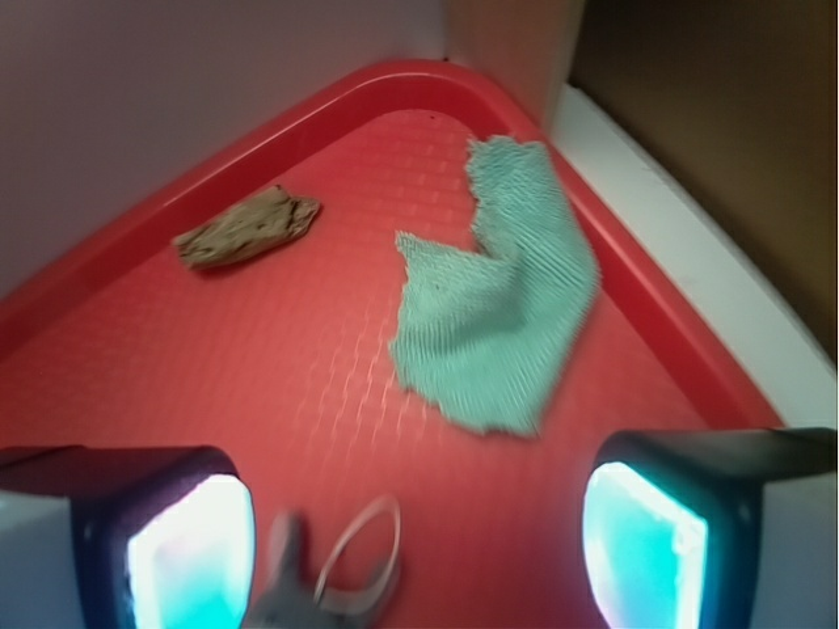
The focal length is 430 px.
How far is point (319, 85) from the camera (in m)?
0.208
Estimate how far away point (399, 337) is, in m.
0.171
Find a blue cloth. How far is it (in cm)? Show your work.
Position in the image: (505, 290)
Edge pixels: (436, 404), (546, 148)
Size in pixels = √((546 - 436)² + (404 - 148)²) = 279 px
Physical size ≈ 11.1 cm
Depth = focal length · physical size / size in pixels = 430 · 11.1 / 279 = 17.1 cm
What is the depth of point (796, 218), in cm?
14.6
